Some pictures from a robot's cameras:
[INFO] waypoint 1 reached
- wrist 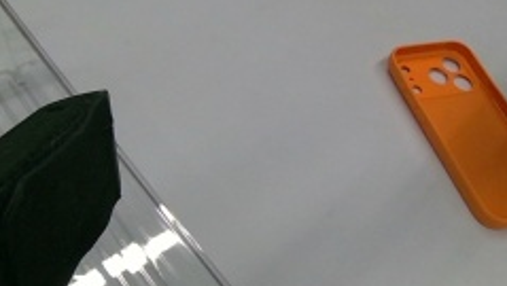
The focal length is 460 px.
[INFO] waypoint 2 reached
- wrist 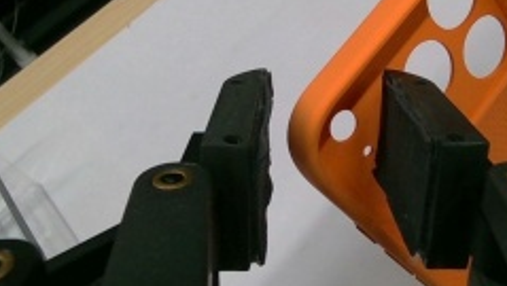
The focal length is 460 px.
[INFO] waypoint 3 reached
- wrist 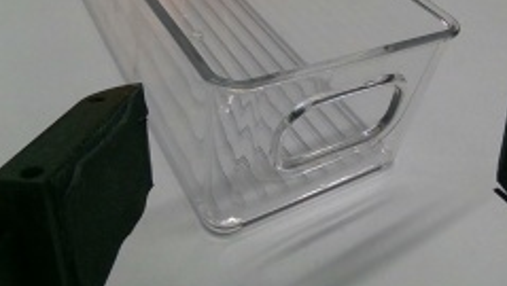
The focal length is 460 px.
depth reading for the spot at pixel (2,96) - 220 mm
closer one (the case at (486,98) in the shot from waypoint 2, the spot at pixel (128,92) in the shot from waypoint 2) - the case at (486,98) in the shot from waypoint 2
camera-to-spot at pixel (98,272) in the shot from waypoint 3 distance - 83 mm
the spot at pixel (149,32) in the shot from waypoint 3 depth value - 162 mm
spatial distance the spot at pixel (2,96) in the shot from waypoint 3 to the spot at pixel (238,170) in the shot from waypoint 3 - 129 mm
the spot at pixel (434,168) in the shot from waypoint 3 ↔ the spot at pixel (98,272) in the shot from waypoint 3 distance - 168 mm
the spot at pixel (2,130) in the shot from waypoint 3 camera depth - 206 mm
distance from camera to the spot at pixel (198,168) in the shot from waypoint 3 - 160 mm
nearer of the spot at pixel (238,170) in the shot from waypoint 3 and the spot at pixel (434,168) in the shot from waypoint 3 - the spot at pixel (238,170) in the shot from waypoint 3
